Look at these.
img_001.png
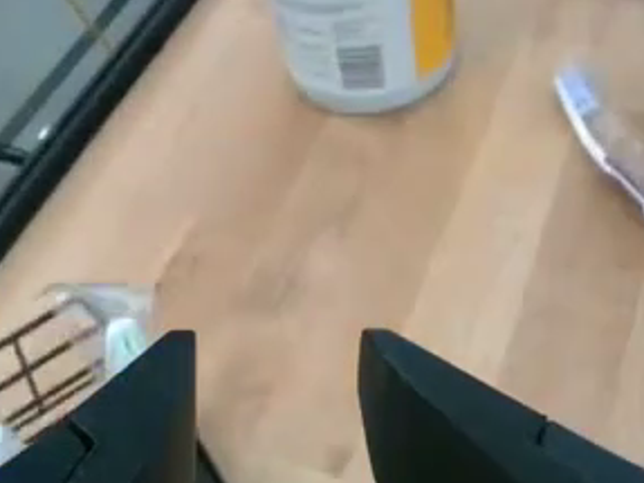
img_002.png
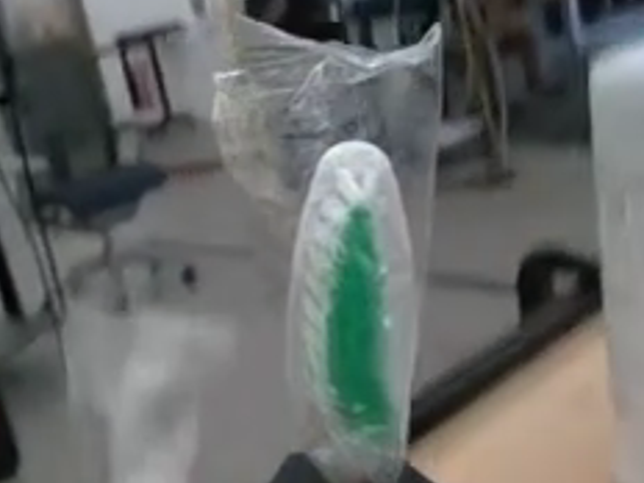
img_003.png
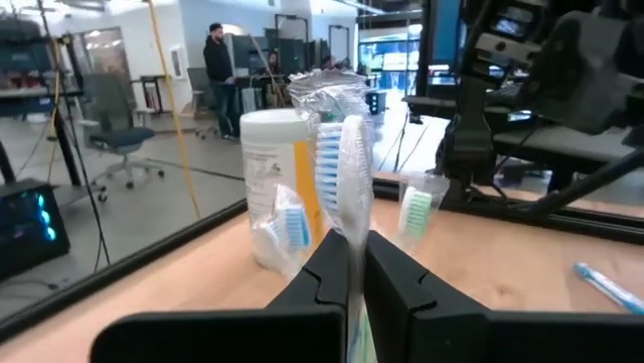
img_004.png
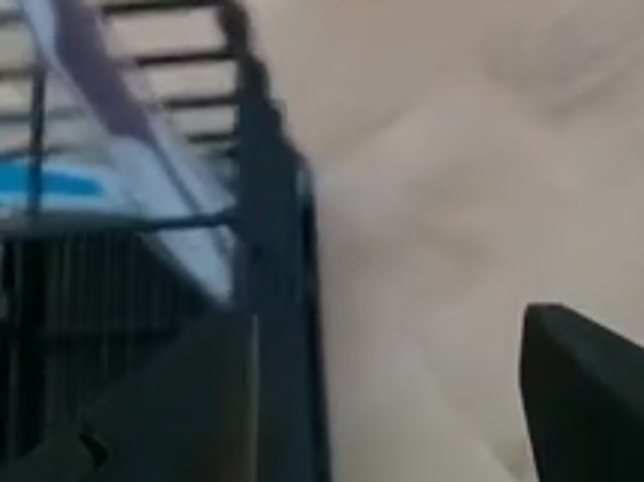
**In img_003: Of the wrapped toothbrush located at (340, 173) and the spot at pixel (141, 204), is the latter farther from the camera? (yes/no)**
Yes

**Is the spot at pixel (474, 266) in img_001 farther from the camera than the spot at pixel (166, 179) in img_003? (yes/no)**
No

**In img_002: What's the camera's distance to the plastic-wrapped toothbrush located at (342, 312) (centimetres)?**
10.0

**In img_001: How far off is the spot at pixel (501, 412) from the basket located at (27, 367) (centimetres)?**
35.5

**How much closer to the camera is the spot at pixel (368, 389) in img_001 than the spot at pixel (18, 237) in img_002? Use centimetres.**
326.2

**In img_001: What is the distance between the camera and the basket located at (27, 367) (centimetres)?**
38.1

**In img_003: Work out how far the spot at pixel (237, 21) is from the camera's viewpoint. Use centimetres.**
529.7

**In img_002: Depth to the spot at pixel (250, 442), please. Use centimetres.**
234.6

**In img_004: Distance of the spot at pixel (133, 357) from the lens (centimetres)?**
23.6

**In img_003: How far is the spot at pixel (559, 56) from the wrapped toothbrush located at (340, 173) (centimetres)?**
17.4

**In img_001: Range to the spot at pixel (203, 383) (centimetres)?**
36.5

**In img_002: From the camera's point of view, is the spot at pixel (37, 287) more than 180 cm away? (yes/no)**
Yes

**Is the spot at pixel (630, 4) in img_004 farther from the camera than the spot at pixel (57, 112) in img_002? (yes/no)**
No

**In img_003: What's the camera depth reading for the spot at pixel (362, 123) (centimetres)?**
10.3

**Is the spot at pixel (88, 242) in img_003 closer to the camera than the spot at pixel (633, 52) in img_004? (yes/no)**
No

